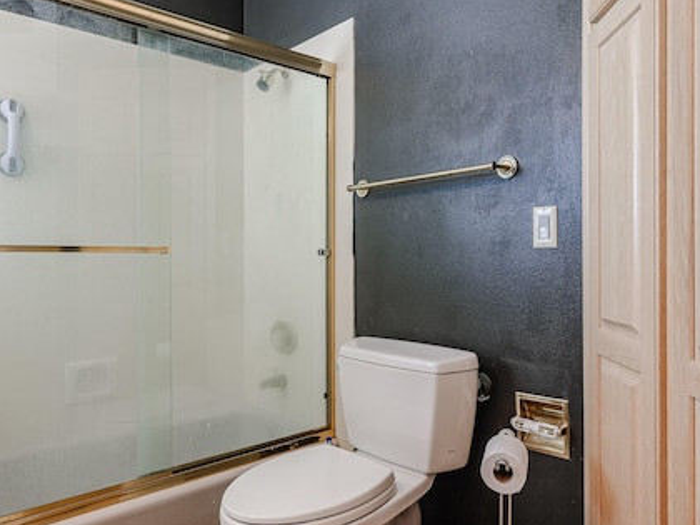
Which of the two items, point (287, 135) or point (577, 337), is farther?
point (287, 135)

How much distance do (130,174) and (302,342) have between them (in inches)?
36.3

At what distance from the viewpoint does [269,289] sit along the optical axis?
215cm

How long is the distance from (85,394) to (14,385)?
202mm

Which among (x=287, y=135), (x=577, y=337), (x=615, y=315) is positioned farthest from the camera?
(x=287, y=135)

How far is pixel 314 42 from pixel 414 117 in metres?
0.69

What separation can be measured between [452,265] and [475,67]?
2.00 ft

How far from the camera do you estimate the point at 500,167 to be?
1.54 m

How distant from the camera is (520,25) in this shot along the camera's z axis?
152 cm

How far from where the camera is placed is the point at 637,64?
1072 millimetres

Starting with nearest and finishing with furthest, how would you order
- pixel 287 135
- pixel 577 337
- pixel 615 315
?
pixel 615 315 → pixel 577 337 → pixel 287 135

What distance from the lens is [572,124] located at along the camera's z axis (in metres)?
1.40

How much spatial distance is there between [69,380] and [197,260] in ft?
1.85

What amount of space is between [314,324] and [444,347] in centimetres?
66

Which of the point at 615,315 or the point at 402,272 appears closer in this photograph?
the point at 615,315

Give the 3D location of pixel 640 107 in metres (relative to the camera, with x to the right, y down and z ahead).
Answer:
(0.57, -0.30, 1.06)

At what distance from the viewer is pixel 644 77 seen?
1044 mm

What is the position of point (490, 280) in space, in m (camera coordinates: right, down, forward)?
(0.42, 0.05, 1.60)

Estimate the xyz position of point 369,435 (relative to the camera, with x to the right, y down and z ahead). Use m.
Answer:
(0.06, 0.54, 1.68)

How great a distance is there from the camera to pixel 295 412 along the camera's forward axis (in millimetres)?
2170

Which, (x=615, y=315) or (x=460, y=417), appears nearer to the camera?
(x=615, y=315)

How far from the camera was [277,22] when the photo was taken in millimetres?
2414

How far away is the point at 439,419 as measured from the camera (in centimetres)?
153
